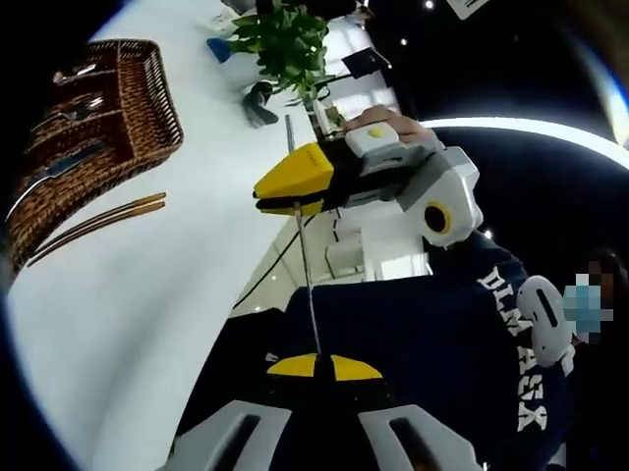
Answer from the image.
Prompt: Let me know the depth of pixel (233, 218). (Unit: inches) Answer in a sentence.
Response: Pixel (233, 218) appears at a camera distance of 17.3 inches.

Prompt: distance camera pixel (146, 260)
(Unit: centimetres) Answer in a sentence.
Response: From where the picture was taken, pixel (146, 260) is about 19.8 centimetres away.

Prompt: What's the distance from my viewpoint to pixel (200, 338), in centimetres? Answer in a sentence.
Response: The distance between the lens and pixel (200, 338) is 26.1 centimetres.

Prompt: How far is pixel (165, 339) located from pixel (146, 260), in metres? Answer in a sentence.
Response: The distance separating pixel (165, 339) and pixel (146, 260) is roughly 0.107 metres.

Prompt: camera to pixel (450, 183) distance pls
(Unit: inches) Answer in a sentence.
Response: From where the picture was taken, pixel (450, 183) is about 5.0 inches away.

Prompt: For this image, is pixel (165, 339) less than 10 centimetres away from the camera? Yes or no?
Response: No.

